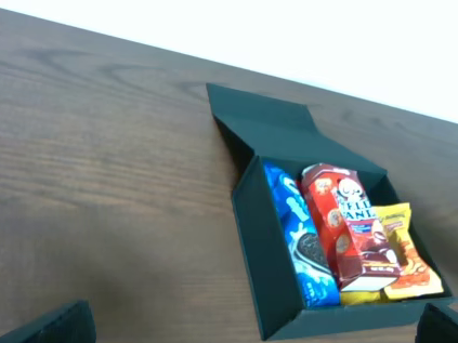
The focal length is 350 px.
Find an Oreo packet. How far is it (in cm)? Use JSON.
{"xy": [313, 274], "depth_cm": 30.9}
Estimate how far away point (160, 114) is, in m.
0.491
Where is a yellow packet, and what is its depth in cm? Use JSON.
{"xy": [417, 282], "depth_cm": 37.1}
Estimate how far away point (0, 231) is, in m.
0.309
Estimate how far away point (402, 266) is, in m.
0.376
